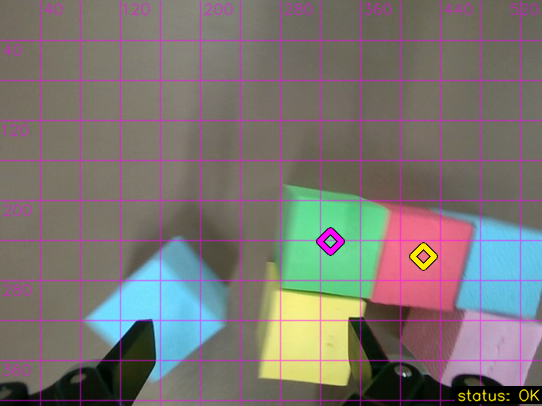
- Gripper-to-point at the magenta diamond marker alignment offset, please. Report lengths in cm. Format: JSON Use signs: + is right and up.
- {"right_cm": 4.8, "up_cm": 3.1}
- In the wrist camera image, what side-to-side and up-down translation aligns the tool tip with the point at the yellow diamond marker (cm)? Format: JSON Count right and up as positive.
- {"right_cm": 11.0, "up_cm": 1.9}
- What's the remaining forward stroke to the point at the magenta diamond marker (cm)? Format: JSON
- {"answer_cm": 4.7}
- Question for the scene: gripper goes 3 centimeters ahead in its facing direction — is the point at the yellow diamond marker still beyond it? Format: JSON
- {"answer": true}
